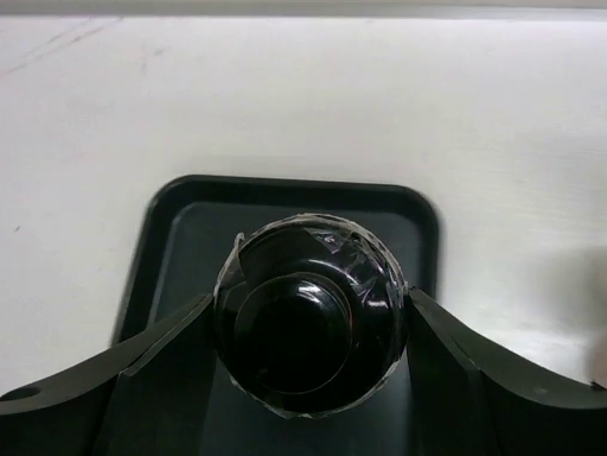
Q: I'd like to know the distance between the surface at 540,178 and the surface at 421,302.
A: around 29 cm
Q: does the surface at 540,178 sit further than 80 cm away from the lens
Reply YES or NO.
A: NO
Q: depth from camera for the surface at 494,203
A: around 36 cm
